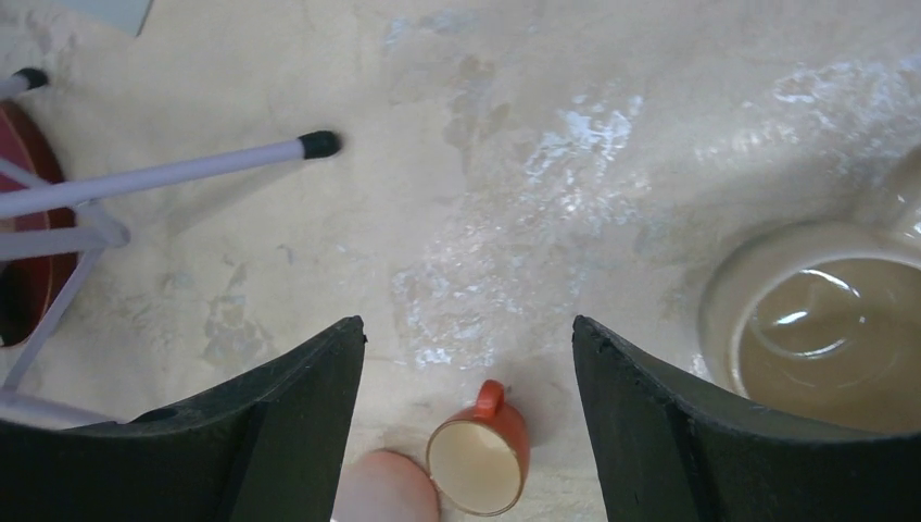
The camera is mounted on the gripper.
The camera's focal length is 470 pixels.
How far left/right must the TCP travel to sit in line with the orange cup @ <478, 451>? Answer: Right: 7 mm.
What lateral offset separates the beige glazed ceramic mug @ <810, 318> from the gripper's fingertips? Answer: Right: 185 mm.
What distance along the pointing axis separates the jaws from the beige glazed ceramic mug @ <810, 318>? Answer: 69 mm.
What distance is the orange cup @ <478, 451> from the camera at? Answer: 285 mm.
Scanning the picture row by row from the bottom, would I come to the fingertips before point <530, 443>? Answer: No.
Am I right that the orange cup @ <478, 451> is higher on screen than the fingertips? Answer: No.
